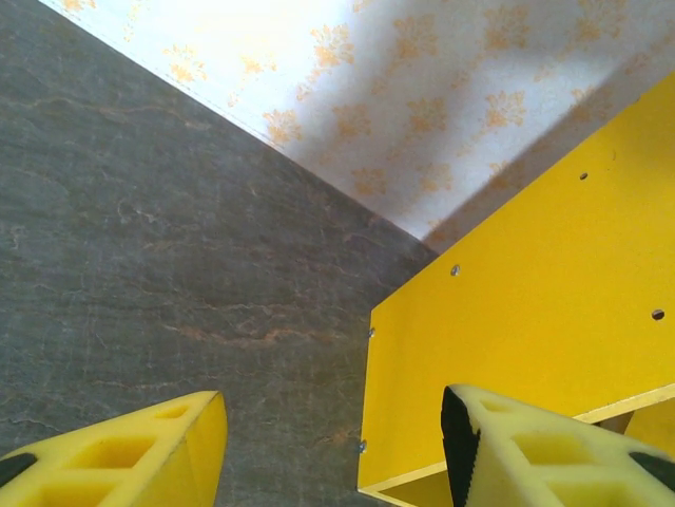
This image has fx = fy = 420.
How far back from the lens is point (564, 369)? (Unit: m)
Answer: 0.244
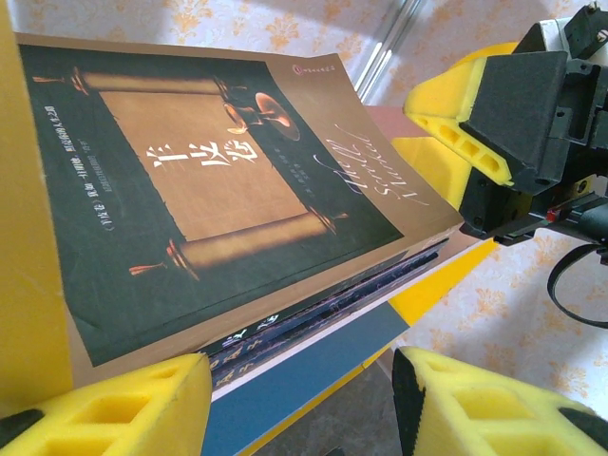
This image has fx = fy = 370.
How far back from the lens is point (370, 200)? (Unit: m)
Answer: 0.187
